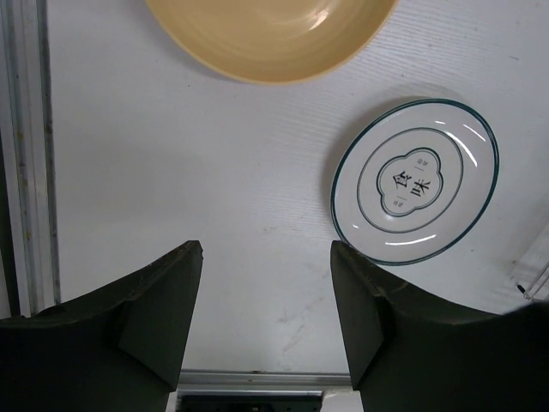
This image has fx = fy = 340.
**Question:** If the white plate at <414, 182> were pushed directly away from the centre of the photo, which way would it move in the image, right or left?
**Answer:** Right

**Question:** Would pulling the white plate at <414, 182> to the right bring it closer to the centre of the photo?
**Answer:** No

